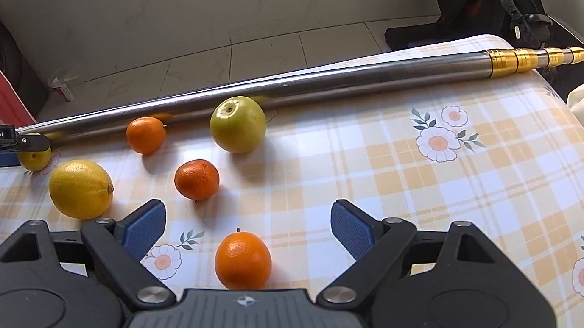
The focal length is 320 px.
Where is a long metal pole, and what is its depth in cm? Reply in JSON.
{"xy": [275, 92], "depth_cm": 29.6}
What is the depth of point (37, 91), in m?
1.438
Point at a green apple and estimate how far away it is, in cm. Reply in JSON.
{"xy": [237, 122], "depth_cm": 25.3}
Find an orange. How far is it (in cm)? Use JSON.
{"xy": [242, 256], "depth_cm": 17.6}
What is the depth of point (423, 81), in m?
0.269
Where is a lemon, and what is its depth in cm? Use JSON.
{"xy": [32, 160], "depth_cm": 31.3}
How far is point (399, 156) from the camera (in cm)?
23.1
